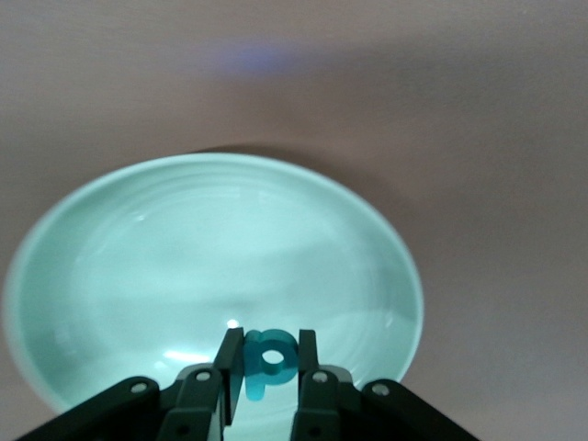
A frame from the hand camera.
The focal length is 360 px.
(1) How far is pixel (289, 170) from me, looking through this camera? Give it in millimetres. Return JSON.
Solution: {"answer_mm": 140}
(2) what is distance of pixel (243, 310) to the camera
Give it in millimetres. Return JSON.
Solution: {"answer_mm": 193}
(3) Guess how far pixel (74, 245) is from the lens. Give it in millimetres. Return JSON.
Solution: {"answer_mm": 162}
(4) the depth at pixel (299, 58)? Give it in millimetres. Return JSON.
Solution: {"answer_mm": 143}
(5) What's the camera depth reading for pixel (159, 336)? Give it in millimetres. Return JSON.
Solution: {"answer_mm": 196}
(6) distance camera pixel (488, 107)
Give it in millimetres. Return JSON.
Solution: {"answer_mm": 158}
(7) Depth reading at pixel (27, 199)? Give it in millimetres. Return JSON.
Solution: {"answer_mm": 161}
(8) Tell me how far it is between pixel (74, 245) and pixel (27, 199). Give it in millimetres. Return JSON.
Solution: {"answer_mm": 30}
